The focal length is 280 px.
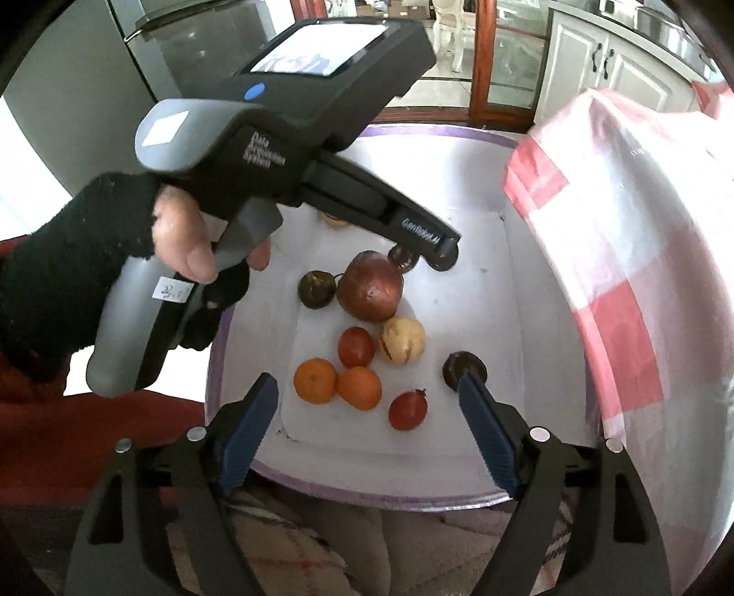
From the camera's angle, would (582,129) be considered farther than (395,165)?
No

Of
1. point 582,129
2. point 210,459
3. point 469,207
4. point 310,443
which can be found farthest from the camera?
point 469,207

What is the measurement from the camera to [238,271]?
4.53 inches

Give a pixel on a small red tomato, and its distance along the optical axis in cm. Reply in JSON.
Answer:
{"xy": [408, 411], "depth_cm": 22.2}

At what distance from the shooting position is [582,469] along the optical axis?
0.173 feet

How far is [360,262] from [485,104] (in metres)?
1.427

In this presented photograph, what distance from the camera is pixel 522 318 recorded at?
258 millimetres

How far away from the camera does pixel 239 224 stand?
0.236 ft

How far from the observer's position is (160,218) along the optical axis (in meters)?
0.053

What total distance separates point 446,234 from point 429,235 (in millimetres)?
11

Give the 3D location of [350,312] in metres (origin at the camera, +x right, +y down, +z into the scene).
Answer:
(-0.016, 0.008, 0.252)

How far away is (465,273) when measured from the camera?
0.295 meters

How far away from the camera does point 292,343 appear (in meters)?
0.281

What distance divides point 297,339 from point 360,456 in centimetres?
13.3

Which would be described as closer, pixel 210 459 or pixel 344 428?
pixel 210 459

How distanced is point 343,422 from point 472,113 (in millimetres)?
1531

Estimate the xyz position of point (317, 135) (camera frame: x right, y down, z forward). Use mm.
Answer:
(-15, -50, 72)

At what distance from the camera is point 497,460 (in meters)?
0.072
